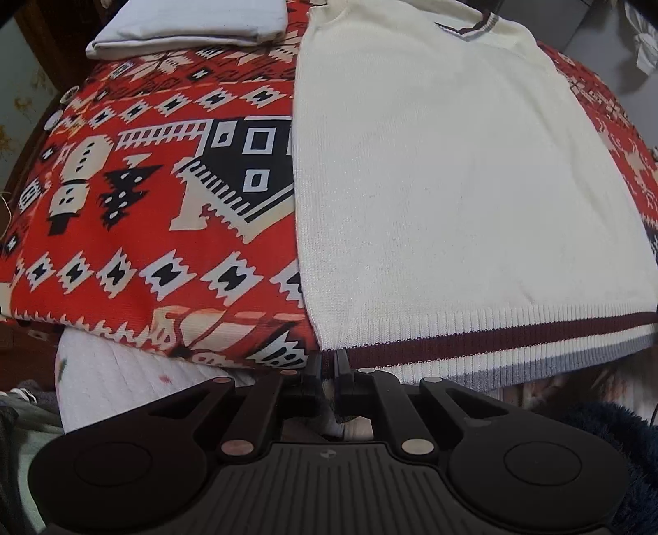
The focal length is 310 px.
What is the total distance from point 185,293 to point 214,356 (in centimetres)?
4.2

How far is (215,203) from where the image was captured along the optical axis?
19.0cm

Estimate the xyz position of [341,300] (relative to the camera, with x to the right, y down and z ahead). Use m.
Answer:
(0.008, 0.008, 0.173)

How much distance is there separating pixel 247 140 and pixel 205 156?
0.034 meters

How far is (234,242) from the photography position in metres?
0.183

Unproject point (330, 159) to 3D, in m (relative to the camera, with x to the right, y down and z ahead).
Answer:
(0.001, -0.086, 0.195)

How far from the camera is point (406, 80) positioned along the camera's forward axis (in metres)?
0.231

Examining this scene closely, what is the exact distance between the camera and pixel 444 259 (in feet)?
0.598

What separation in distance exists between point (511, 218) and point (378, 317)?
13.1cm

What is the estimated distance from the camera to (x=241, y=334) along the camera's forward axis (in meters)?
0.169

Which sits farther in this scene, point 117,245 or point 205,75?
point 205,75

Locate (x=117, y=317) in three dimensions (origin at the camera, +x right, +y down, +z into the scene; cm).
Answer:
(-13.7, 2.0, 16.3)

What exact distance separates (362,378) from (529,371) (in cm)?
14.0

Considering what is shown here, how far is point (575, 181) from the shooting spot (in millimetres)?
218

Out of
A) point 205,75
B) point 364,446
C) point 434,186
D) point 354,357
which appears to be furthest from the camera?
point 205,75

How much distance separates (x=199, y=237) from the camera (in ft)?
0.600

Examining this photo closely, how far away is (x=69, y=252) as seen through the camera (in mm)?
171

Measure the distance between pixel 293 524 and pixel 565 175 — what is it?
333 millimetres

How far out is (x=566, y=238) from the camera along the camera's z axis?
198 millimetres

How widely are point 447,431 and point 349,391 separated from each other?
38mm

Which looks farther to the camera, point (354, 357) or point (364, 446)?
point (354, 357)

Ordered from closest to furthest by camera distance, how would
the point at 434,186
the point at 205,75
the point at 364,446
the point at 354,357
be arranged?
the point at 364,446
the point at 354,357
the point at 434,186
the point at 205,75

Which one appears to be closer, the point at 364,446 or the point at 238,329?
the point at 364,446
